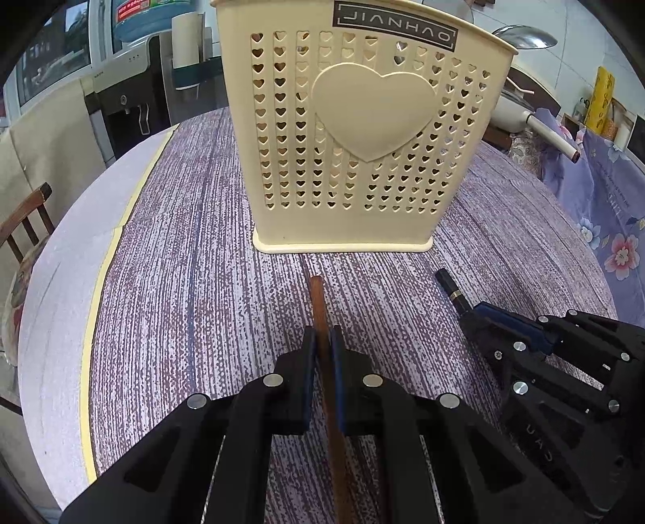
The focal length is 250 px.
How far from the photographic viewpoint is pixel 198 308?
0.447 feet

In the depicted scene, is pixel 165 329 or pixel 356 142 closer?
pixel 356 142

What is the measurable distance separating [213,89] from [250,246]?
779mm

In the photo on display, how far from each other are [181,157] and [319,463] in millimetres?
346

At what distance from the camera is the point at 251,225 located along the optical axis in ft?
0.598

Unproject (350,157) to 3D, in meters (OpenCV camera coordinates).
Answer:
(0.013, -0.056, 0.113)

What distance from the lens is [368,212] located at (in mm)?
145

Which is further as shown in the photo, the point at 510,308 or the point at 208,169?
the point at 208,169

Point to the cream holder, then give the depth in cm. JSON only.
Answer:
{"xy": [347, 133], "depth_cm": 10.1}

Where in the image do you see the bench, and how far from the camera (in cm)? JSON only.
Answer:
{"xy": [182, 282], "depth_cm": 14.7}

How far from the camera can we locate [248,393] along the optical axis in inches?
2.77

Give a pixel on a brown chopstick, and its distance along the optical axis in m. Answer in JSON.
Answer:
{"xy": [319, 298], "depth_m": 0.142}

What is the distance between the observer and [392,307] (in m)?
0.145

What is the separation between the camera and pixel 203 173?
0.228 meters

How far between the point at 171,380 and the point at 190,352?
2.1cm

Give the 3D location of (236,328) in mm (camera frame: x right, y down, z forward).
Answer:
(-49, 32, 131)

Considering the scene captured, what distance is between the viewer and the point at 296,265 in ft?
0.527

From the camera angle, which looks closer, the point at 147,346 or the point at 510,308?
the point at 147,346

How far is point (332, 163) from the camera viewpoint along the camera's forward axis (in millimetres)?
116

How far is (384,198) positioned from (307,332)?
8.7cm
